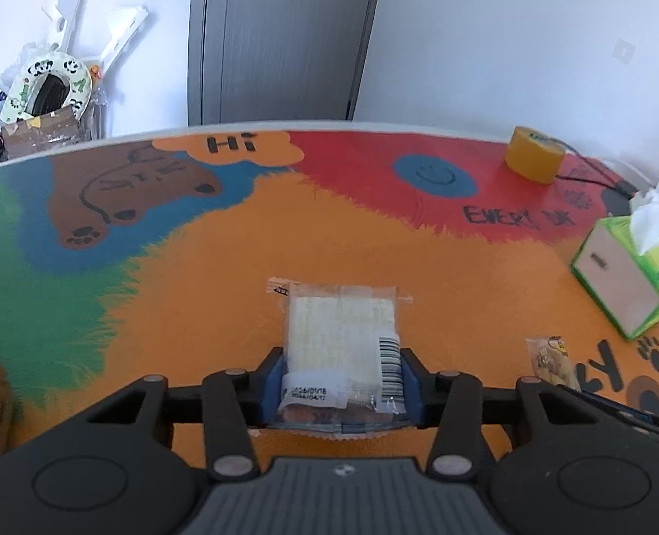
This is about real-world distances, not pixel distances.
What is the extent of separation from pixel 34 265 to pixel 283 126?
0.306m

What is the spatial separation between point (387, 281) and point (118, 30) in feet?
5.342

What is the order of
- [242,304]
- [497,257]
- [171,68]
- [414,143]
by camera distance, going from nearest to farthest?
[242,304], [497,257], [414,143], [171,68]

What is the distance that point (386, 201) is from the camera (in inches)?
12.81

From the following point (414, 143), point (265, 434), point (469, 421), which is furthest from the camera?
point (414, 143)

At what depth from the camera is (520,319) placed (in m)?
0.241

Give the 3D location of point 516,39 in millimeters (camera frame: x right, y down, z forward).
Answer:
(510, -632, 796)

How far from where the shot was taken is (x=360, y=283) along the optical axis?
0.804 feet

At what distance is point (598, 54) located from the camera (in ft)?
1.888

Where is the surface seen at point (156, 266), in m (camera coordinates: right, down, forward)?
(-0.115, 0.000, 0.230)

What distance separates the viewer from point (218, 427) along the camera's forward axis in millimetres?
72

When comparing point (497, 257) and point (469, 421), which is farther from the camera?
point (497, 257)

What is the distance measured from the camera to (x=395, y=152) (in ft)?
1.332

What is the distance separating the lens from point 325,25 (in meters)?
1.516

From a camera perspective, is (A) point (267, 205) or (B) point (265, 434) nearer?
(B) point (265, 434)

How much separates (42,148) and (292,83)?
1.204 metres

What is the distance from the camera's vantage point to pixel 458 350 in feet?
0.706

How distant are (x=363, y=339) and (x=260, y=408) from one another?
2.21 inches

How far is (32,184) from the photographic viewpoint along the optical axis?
11.02 inches

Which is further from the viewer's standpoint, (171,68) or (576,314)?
(171,68)

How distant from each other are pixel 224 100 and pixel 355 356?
179.0cm

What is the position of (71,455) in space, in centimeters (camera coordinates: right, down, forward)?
(-5.1, 3.6, 5.3)

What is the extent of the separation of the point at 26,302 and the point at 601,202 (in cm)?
65.6
